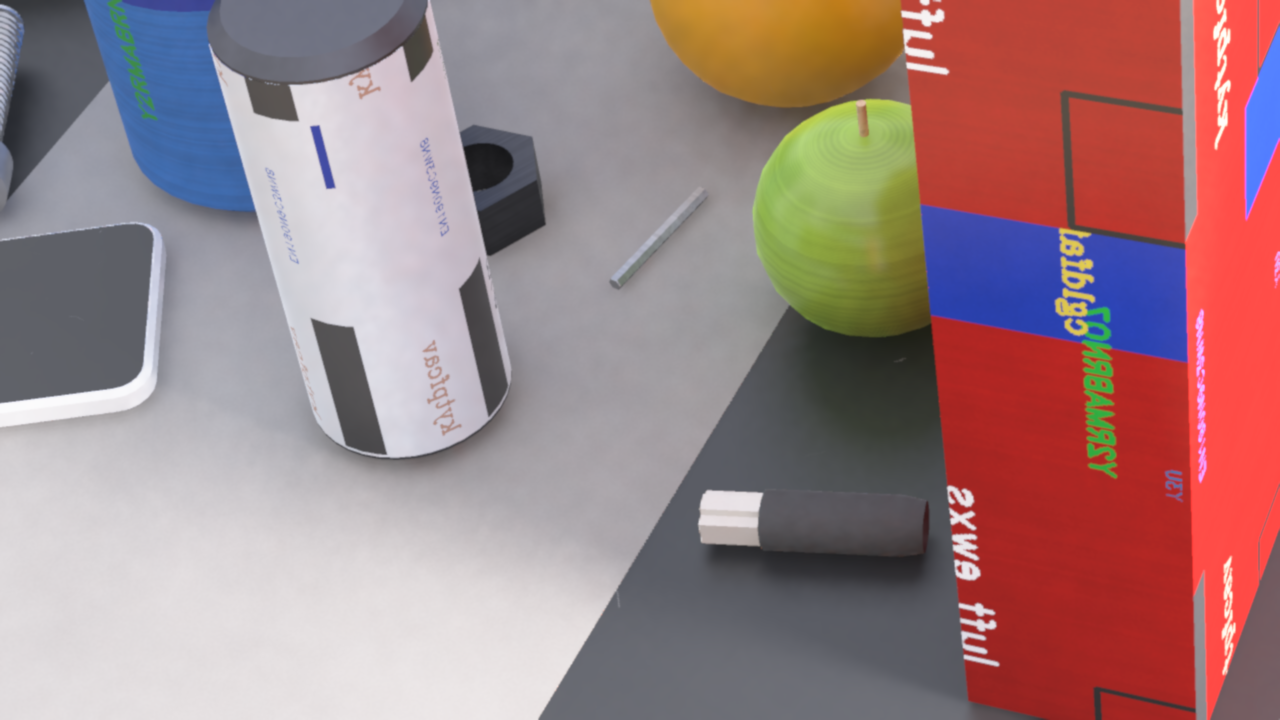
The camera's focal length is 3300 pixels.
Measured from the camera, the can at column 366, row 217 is 79.1 cm away.
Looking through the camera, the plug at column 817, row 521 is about 80.3 cm away.
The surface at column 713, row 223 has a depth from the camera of 90.4 cm.
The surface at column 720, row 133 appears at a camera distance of 93.1 cm.
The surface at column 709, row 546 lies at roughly 81.8 cm from the camera.
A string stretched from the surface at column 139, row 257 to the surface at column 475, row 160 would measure 9.7 cm.
